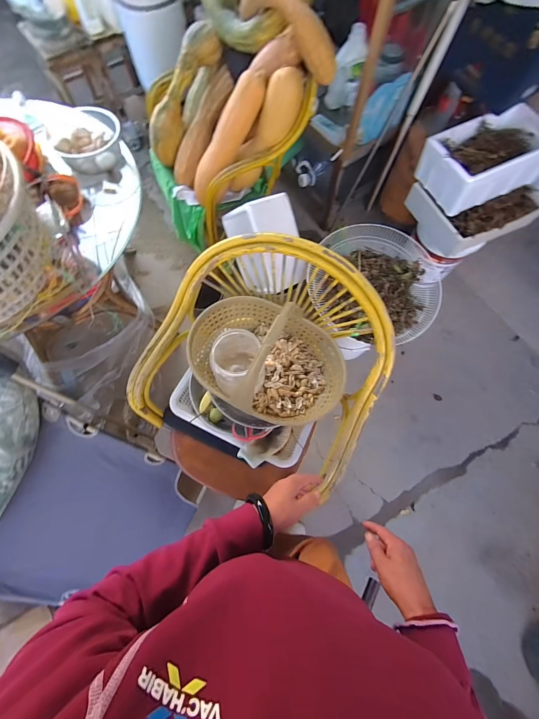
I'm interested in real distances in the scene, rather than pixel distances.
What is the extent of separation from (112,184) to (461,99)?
4.357 feet

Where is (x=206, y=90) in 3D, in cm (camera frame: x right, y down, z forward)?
(-24.7, -105.8, 118.6)

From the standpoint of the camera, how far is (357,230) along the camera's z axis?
3.972 feet

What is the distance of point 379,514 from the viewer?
123.7 cm

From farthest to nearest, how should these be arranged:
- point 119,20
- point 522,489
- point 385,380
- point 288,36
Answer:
point 119,20
point 522,489
point 288,36
point 385,380

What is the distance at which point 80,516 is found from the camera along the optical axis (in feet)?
3.165

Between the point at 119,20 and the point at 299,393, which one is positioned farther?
the point at 119,20

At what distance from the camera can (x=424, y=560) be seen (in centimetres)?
119.5

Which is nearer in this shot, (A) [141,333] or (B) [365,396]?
(B) [365,396]

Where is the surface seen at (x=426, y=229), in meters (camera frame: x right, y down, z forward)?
(0.674, -0.560, 1.300)

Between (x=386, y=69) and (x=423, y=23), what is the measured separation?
0.649 ft

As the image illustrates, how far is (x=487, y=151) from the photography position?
105.3 cm

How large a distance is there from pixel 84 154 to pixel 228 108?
0.524 m

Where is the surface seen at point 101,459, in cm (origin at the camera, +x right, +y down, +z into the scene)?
(-55.6, 33.1, 99.9)

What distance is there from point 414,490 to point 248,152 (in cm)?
149.5

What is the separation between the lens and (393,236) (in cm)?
117.8

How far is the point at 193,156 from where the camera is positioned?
49.02 inches

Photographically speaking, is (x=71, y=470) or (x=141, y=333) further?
(x=141, y=333)

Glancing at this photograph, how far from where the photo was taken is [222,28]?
1.066 meters

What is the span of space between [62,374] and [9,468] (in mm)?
530

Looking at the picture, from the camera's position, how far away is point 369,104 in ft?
3.752

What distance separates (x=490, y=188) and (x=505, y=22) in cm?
46.8

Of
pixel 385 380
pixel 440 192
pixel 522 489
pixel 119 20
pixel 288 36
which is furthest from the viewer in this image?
pixel 119 20
